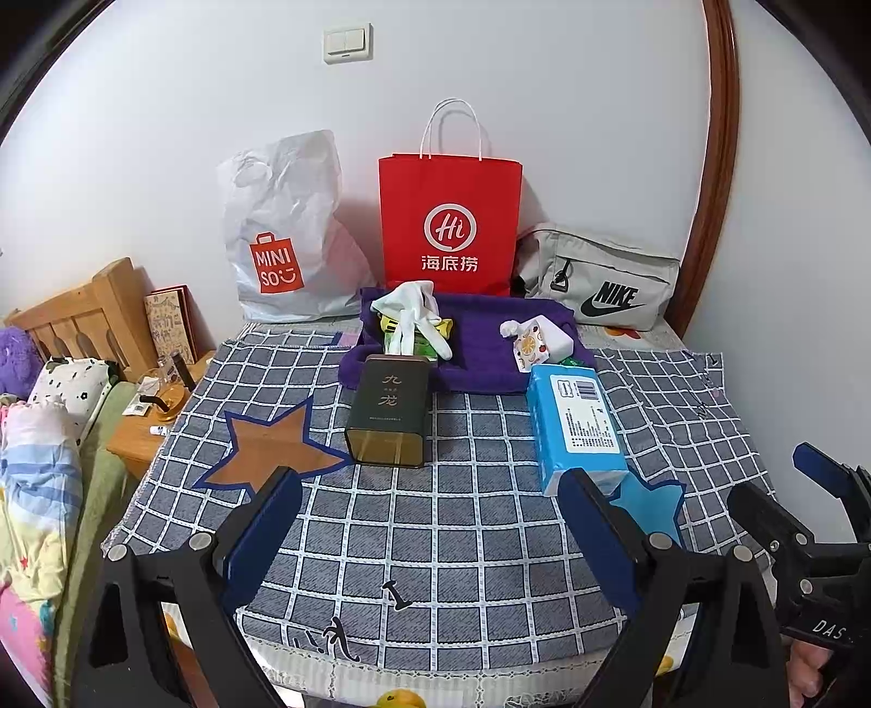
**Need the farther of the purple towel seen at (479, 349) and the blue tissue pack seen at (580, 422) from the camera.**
The purple towel is deeper.

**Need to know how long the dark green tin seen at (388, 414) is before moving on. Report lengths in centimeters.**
Probably 12.9 cm.

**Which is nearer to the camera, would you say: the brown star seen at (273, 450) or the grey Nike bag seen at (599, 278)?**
Closer: the brown star

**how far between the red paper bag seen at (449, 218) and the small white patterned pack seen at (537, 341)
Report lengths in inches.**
roughly 9.5 in

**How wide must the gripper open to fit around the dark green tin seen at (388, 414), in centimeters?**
About 8.1 cm across.

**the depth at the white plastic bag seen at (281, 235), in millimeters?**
Roughly 428 mm.

